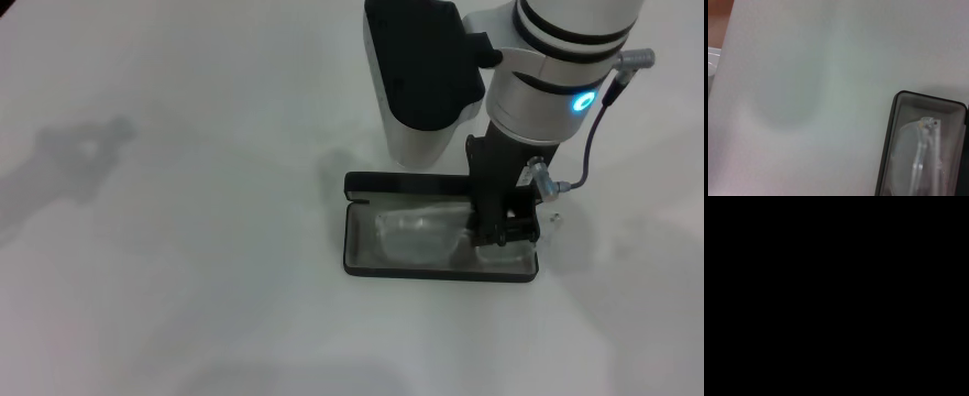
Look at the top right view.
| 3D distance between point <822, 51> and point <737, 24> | 104 mm. |
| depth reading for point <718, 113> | 284 mm. |
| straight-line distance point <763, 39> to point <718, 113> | 99 mm. |
